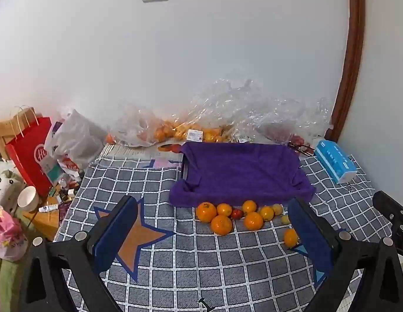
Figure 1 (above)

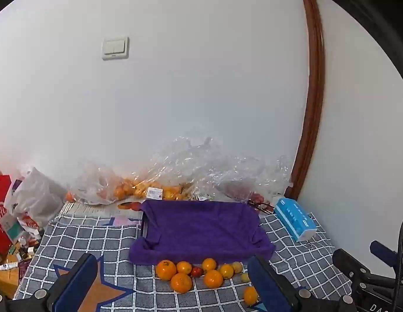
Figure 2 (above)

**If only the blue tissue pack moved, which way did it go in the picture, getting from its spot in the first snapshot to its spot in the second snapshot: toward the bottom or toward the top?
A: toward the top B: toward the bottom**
B

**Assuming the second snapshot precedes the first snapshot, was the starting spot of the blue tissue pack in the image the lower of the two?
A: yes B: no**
A

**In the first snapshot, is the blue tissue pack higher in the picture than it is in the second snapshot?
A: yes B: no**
A

